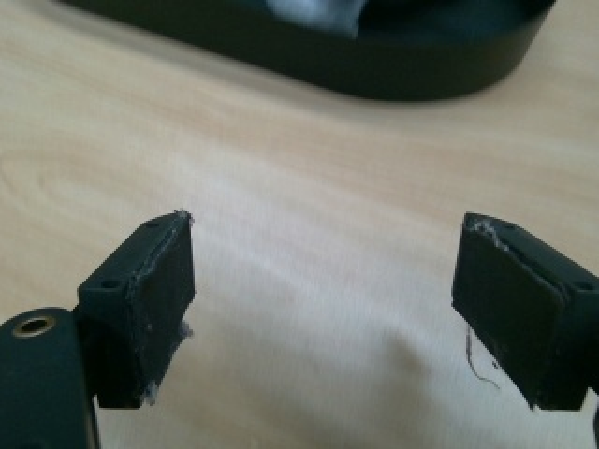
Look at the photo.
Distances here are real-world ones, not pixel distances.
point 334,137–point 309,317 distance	7.7 cm.
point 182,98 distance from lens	17.5 cm.
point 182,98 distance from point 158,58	3.2 cm.
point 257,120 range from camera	16.9 cm.
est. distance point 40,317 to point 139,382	1.9 cm.
